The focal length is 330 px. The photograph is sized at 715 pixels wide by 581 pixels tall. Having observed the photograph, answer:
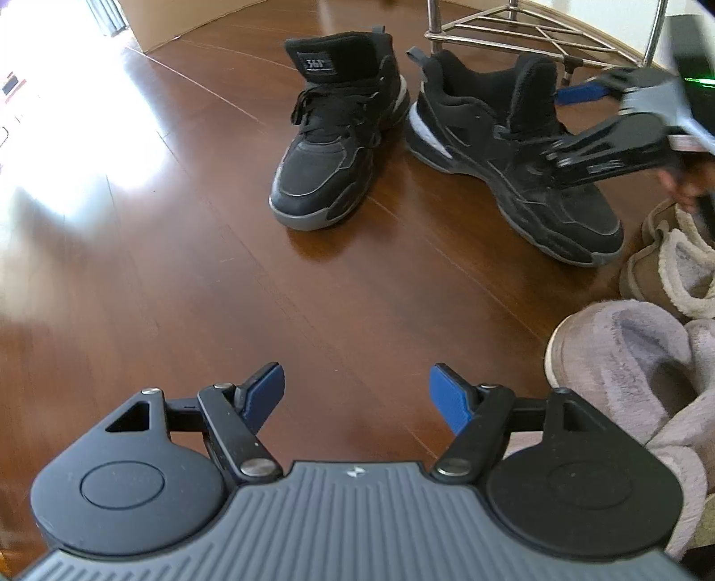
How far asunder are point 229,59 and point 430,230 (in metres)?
0.614

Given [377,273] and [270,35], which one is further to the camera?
[270,35]

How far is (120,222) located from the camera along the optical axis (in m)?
0.367

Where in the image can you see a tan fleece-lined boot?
[670, 267]

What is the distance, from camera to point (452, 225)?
0.298 m

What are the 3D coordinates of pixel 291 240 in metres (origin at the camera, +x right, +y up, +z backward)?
(-0.066, 0.053, -0.312)

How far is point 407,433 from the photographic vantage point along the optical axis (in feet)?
0.760

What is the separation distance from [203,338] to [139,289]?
11.9cm

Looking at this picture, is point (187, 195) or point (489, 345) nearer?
point (489, 345)

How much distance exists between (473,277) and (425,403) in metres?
0.114

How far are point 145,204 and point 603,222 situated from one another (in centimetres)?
52.4

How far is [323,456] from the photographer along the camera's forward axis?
0.760ft

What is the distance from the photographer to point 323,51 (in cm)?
26.0

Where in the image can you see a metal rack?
(536, 35)

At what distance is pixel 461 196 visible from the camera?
1.018ft

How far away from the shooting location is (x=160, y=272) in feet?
1.046

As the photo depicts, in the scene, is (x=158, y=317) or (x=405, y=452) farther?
(x=158, y=317)

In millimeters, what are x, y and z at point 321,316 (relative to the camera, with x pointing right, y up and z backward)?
(-33, -17, -277)

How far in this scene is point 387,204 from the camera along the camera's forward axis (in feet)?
1.035
